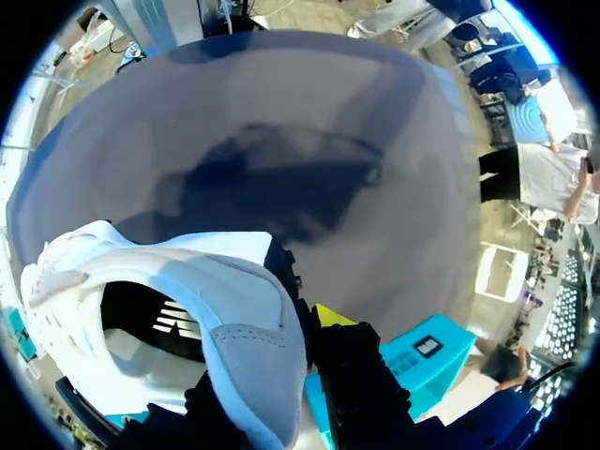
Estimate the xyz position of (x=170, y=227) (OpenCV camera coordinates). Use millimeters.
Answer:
(-174, -3, 229)

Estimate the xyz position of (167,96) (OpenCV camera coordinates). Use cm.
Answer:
(-19.5, -19.9, 19.6)

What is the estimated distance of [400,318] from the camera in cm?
34.7

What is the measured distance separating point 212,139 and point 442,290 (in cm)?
55.4

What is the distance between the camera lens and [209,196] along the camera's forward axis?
23.7cm

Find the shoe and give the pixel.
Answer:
[187,300]

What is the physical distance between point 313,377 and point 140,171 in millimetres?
460

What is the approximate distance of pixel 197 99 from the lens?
0.211m

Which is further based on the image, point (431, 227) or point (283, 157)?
point (431, 227)

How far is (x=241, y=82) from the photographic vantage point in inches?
8.71

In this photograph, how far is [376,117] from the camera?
0.905 ft

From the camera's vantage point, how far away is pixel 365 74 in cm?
26.0

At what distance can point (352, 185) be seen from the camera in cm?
28.1

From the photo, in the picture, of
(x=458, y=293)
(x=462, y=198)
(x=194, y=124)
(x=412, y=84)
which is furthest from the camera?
(x=458, y=293)

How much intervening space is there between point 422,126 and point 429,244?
0.241 meters

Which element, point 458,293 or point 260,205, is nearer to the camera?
point 260,205

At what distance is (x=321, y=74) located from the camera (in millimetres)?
245

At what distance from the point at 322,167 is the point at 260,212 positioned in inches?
4.20
